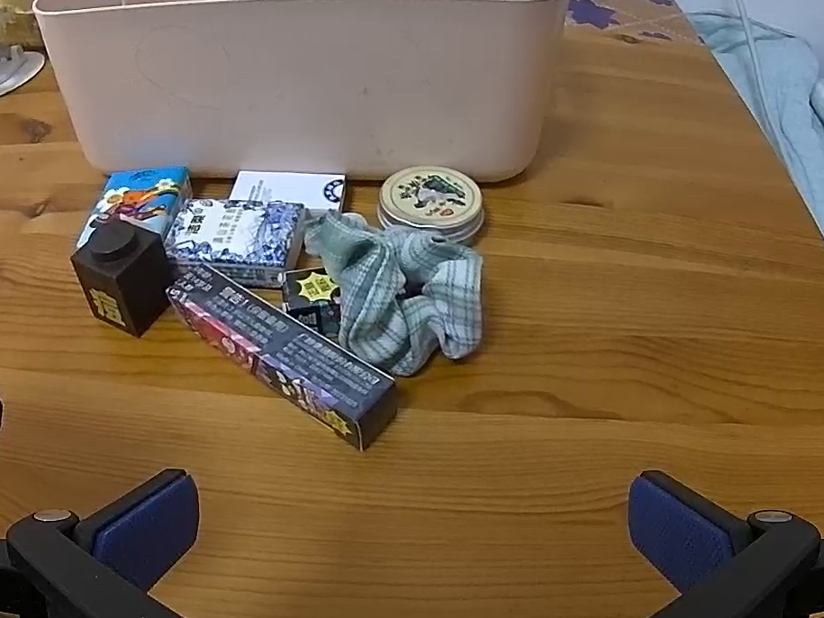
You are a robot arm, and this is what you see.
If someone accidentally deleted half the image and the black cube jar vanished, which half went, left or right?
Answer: Left
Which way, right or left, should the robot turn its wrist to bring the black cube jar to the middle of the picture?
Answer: Left
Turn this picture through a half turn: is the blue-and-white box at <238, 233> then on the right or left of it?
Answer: Right
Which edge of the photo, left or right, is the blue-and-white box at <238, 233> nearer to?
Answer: Left
